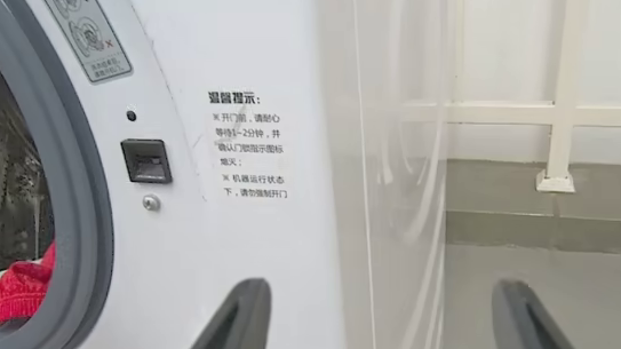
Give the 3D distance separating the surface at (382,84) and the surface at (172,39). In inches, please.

4.8 inches.

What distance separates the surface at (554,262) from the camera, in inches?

40.7 inches.

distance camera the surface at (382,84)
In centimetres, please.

31.3 centimetres.

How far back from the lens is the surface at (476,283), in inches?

38.6 inches.

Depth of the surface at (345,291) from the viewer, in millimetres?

264 millimetres.

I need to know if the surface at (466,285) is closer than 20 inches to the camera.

No.

